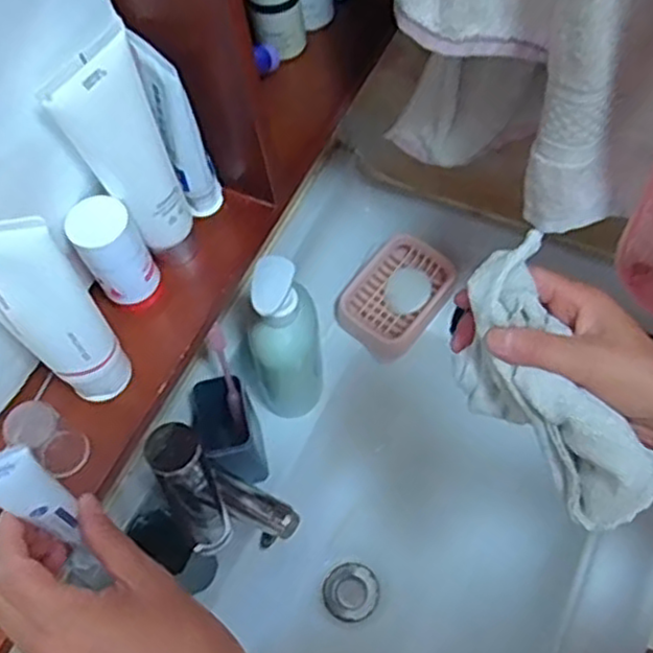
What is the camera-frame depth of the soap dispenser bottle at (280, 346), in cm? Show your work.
Edge pixels: (276, 254), (291, 418)
Real span across the line of sight ~ 15.2 cm
Span in pixels = sqrt((291 - 276)**2 + (418 - 254)**2) = 165 px
Focal length ~ 730 px
Distance = focal length * real span / span in pixels = 730 * 15.2 / 165 = 67.2 cm
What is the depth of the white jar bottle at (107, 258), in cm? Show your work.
Edge pixels: (79, 201), (148, 301)
Real span across the line of sight ~ 7.4 cm
Span in pixels = sqrt((148 - 79)**2 + (301 - 201)**2) = 121 px
Distance = focal length * real span / span in pixels = 730 * 7.4 / 121 = 44.6 cm
